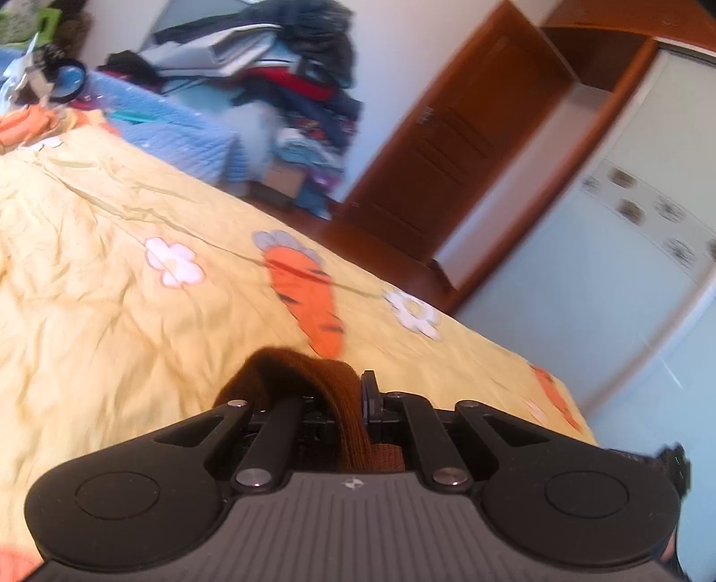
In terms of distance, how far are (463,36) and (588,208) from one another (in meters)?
1.484

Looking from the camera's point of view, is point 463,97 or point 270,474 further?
point 463,97

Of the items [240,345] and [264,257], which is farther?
[264,257]

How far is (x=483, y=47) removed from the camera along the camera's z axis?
1.640 m

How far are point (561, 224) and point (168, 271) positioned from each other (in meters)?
1.382

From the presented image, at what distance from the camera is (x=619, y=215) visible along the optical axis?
2.993 ft

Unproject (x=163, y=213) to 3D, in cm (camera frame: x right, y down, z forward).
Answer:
(-18.8, -8.4, 28.6)

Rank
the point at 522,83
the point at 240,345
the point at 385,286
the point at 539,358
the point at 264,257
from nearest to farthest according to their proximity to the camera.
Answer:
1. the point at 240,345
2. the point at 264,257
3. the point at 385,286
4. the point at 539,358
5. the point at 522,83

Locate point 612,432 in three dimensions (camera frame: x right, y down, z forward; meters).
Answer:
(0.757, 0.392, 0.698)

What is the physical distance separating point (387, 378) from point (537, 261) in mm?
1165

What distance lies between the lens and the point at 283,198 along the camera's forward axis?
1.782m

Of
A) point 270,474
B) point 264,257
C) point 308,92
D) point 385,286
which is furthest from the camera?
point 308,92

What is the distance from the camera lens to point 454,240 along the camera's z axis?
2515mm

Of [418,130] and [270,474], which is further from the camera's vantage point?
[418,130]

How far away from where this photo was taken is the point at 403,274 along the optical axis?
7.336 ft

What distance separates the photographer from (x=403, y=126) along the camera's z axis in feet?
6.474

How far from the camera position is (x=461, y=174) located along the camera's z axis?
2.252 meters

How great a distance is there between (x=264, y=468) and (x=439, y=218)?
257.5 cm

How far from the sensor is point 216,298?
25.4cm

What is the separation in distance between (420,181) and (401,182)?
0.469 feet

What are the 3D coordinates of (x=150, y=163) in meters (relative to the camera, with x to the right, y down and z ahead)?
(-0.253, -0.169, 0.339)

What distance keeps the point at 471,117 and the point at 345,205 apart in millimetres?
1097

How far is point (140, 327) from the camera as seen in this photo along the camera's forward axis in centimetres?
18.9
